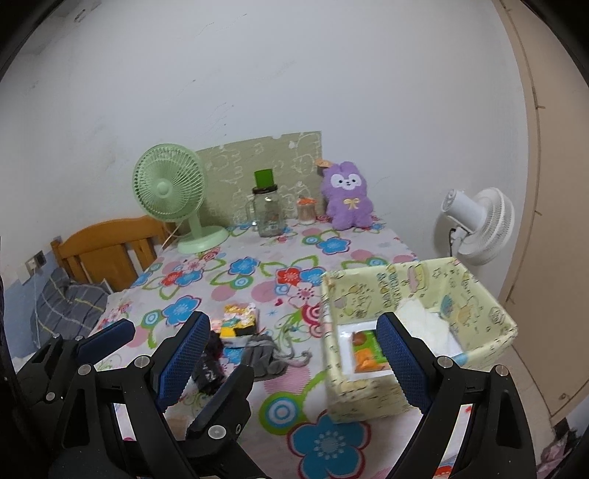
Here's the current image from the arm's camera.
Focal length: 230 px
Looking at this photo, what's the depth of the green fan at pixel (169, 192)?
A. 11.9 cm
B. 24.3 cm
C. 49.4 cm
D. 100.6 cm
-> C.
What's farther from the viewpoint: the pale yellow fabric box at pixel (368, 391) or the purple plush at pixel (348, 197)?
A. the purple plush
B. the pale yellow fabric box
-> A.
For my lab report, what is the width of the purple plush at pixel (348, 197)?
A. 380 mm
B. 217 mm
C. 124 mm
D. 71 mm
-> C.
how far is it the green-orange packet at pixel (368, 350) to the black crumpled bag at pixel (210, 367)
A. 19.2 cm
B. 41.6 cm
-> A.
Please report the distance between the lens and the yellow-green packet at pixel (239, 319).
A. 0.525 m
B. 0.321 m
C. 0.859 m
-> B.
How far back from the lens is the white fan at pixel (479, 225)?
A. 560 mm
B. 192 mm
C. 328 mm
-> A.
